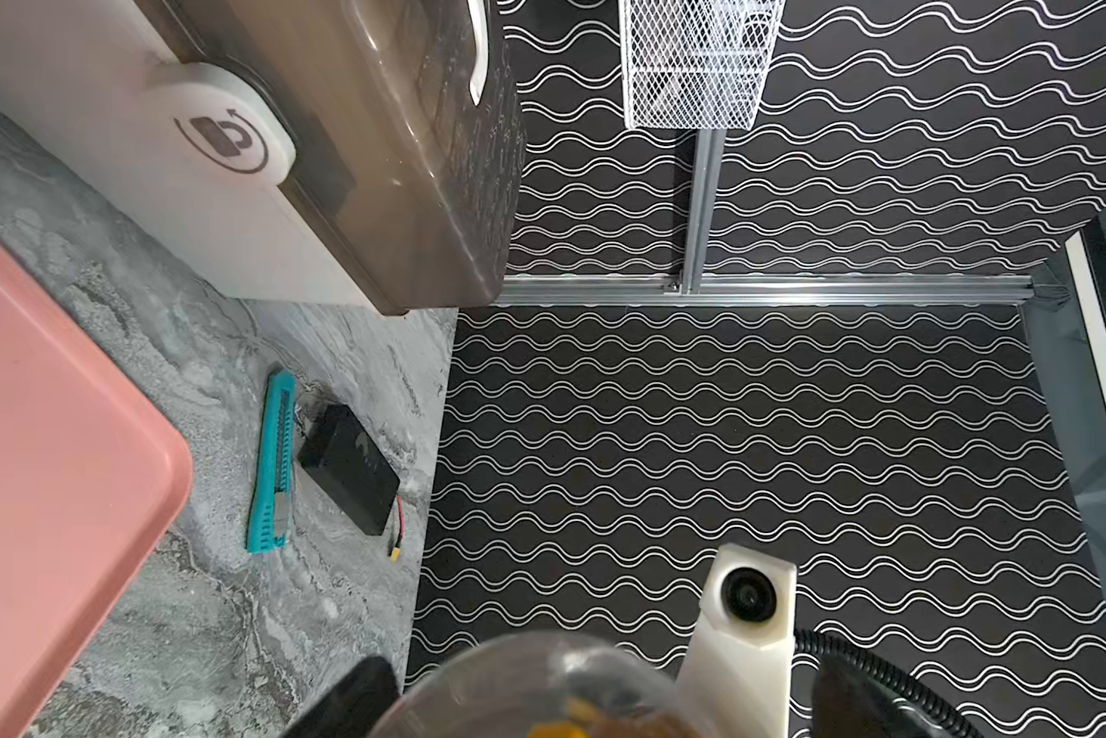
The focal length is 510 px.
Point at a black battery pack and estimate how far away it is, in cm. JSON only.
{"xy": [343, 459], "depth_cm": 49.7}
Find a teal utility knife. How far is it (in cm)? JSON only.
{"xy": [267, 528], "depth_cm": 41.9}
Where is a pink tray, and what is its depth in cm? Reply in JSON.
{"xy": [41, 482], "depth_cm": 26.8}
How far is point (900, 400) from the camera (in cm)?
79.6
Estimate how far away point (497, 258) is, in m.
0.346
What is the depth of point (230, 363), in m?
0.391
